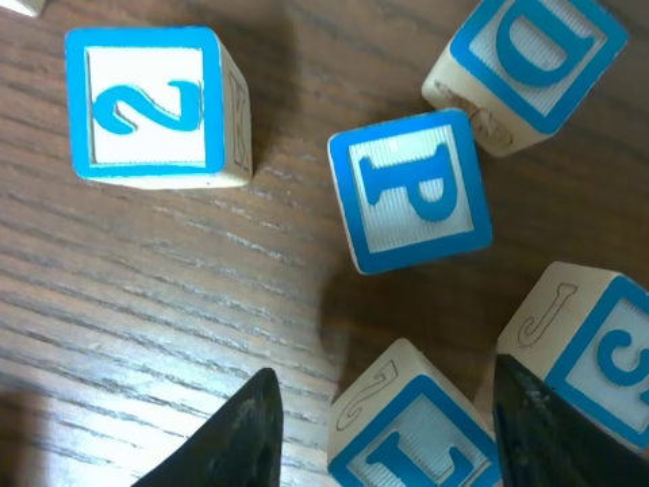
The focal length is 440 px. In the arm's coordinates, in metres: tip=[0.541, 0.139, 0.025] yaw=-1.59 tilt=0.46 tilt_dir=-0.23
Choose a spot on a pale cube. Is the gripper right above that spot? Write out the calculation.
Pale cube: at (410, 438)
Spot straight below the gripper: (373, 402)
Offset right in the picture ≈ 0.008 m
Offset up in the picture ≈ -0.008 m
Picture right, in the arm's axes = (cos(yaw), sin(yaw)) = (cos(-1.59), sin(-1.59)) = (-0.019, -1.000)
Picture up, in the arm's axes = (-sin(yaw), cos(yaw)) = (1.000, -0.019)
Move = offset right × picture right + offset up × picture up = 0.008 × (-0.019, -1.000) + (-0.008) × (1.000, -0.019) = (-0.008, -0.008) m
Goal = tip + move = (0.541, 0.139) + (-0.008, -0.008) = (0.533, 0.131) m
Length of the move = √((-0.008)² + (-0.008)²) = 0.011 m
Lined up (within 0.02 m)? 0.011 < 0.02, so yes
